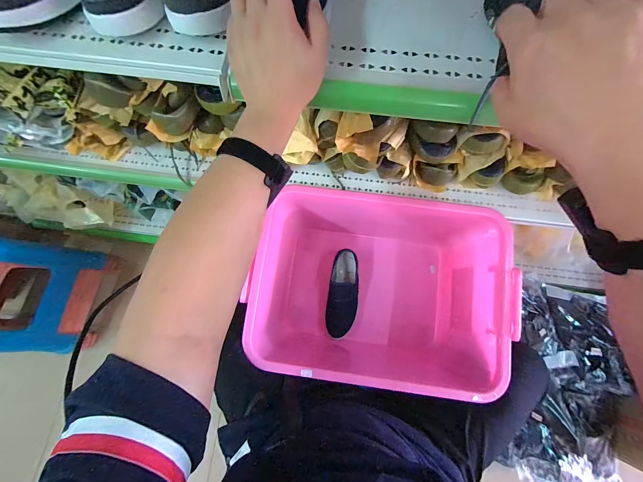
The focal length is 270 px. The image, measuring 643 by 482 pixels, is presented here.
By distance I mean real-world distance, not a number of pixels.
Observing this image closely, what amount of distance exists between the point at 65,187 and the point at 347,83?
38.95 inches

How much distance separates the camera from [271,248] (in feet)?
2.115

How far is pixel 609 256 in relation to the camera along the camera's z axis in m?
0.202

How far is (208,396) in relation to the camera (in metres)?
0.236

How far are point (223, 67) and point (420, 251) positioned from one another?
749mm

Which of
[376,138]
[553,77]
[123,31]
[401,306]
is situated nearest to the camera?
[553,77]

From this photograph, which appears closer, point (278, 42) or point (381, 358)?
point (278, 42)

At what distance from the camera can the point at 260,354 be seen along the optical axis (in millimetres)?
570

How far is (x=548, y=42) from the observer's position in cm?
19.3

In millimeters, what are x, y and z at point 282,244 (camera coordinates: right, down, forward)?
(-103, 8, 723)

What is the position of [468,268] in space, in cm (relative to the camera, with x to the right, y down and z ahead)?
(38.0, 7.2, 70.9)

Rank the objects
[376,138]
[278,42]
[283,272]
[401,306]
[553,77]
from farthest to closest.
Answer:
1. [401,306]
2. [283,272]
3. [376,138]
4. [278,42]
5. [553,77]

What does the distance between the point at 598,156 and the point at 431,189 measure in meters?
0.455

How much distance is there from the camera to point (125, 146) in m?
0.659

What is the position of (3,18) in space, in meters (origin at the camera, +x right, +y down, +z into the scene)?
(-0.359, -0.252, 0.310)

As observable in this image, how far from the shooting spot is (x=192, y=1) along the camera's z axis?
0.308 meters

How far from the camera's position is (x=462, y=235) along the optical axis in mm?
733

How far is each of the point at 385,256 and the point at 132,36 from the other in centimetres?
76.1

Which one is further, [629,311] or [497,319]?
[497,319]

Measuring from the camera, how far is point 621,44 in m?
0.174

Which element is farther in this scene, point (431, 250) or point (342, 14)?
point (431, 250)

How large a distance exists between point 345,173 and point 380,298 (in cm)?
42.7

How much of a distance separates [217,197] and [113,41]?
0.260 m
